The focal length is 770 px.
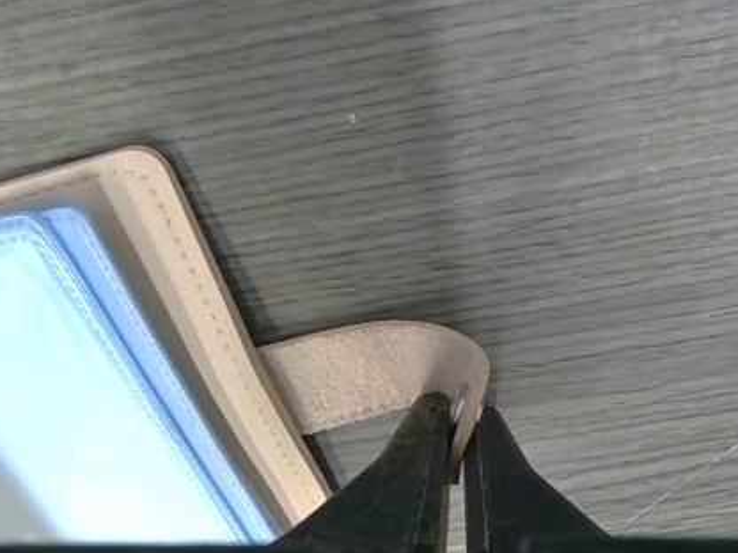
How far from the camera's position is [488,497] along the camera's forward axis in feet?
0.302

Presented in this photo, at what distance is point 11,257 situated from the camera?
0.132 metres

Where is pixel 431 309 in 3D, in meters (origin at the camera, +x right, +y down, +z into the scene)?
(0.012, 0.006, 0.140)

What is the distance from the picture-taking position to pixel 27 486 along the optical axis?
15.7 cm

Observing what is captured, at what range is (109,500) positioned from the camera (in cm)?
15.8

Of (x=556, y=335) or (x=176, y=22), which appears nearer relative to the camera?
(x=176, y=22)

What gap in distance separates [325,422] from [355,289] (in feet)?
0.097

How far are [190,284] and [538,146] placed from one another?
63mm

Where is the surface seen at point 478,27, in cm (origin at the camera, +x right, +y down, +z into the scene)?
(1.6, -3.7, 11.5)

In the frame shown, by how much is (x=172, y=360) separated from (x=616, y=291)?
0.261 ft

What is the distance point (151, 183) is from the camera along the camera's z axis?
0.129 metres

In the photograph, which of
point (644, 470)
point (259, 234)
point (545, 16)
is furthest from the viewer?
point (644, 470)

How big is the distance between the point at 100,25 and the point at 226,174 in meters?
0.027

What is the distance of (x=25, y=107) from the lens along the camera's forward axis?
0.126m

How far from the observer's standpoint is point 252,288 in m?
0.140

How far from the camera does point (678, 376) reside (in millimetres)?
143

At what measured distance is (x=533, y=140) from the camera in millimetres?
123

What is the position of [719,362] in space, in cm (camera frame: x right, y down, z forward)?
(6.8, 1.7, 14.1)

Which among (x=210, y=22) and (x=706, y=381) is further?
(x=706, y=381)

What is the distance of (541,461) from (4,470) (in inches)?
4.18

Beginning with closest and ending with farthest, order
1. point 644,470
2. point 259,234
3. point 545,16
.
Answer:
point 545,16 → point 259,234 → point 644,470

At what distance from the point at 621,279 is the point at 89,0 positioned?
9.4cm

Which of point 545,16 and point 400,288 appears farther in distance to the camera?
point 400,288
